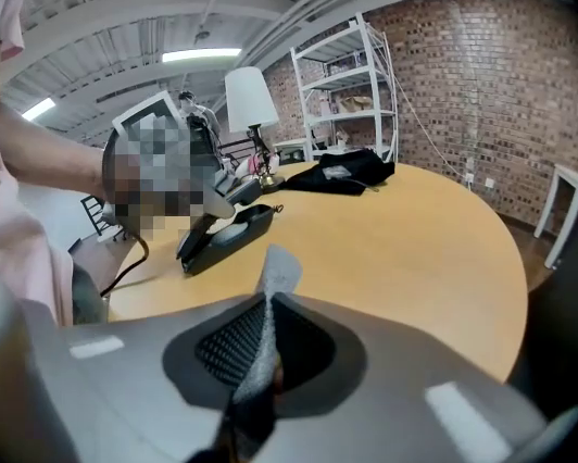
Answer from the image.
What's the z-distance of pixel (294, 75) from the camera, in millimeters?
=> 2109 millimeters
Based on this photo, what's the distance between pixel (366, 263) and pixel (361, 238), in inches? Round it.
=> 2 inches
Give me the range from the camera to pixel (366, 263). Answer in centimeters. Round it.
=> 22 centimeters
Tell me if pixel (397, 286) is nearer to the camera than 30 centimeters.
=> yep
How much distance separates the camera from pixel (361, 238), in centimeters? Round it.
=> 26 centimeters
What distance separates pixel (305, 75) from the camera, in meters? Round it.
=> 2.00 meters
